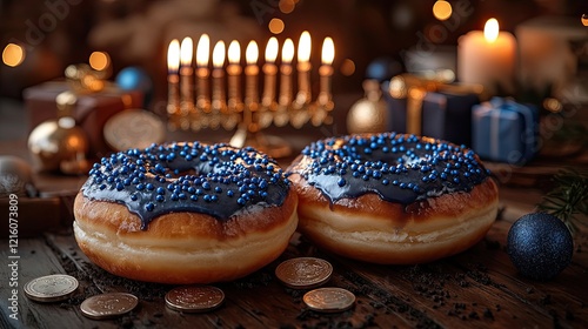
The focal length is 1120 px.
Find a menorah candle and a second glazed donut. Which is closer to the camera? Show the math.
Menorah candle: at (219, 78), depth ~ 74.8 cm
Second glazed donut: at (392, 196), depth ~ 56.2 cm
Comparison: 56.2 < 74.8
Closer: second glazed donut
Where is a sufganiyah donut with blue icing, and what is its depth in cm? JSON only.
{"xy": [186, 213], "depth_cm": 54.0}
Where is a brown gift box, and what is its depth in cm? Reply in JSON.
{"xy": [84, 109], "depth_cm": 71.9}
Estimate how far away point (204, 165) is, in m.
0.592
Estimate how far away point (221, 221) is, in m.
0.541
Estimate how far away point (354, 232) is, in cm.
56.8
